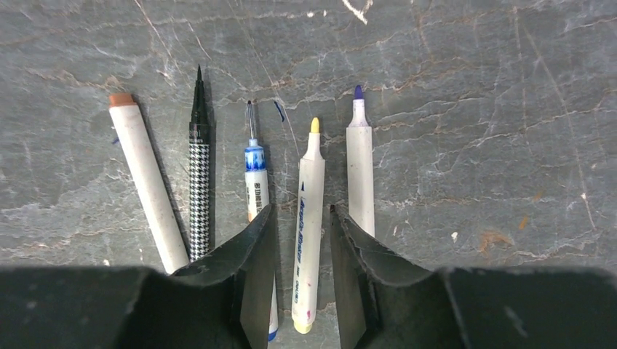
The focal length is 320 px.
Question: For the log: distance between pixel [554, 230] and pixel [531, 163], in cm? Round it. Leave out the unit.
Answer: 4

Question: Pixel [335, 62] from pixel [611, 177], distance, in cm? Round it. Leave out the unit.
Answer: 16

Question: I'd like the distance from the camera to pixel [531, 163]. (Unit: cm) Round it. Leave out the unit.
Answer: 17

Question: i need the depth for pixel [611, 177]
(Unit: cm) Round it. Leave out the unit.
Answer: 17

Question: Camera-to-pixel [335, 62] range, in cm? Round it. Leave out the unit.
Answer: 16

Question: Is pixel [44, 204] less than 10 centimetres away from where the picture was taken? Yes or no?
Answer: no

